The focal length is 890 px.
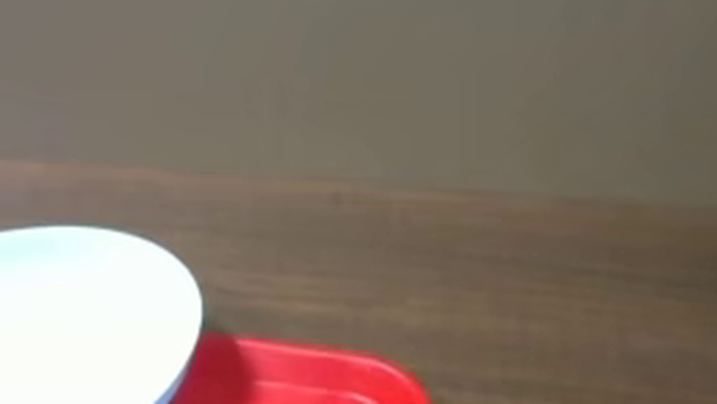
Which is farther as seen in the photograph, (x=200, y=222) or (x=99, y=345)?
(x=200, y=222)

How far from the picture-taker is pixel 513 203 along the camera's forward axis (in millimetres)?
606

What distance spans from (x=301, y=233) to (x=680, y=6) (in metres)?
0.280

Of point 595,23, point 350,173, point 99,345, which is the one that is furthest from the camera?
point 350,173

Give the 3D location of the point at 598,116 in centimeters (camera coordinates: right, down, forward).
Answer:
(16.1, -5.8, 57.9)

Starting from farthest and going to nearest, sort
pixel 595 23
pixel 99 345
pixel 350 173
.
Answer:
pixel 350 173
pixel 595 23
pixel 99 345

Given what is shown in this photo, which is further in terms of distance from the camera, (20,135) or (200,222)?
(20,135)

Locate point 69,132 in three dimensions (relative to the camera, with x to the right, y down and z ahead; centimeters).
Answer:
(-20.6, -5.0, 68.2)

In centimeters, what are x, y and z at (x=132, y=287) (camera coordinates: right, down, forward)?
(-11.1, 4.3, 46.5)

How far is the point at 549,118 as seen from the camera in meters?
0.588

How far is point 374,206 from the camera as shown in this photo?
60.8 centimetres

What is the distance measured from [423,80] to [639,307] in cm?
21.6

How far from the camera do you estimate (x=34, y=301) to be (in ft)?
1.552

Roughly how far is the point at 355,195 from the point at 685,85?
0.237m

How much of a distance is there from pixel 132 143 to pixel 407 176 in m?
0.203

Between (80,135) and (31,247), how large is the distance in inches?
8.33

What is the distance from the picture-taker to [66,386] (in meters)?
0.425

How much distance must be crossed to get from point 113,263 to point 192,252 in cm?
8.7

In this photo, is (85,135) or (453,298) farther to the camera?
(85,135)

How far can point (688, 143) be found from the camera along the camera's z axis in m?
0.572

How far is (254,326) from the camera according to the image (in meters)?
0.478

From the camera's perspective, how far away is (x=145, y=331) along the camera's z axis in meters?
0.445

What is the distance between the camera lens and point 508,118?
59.5 cm
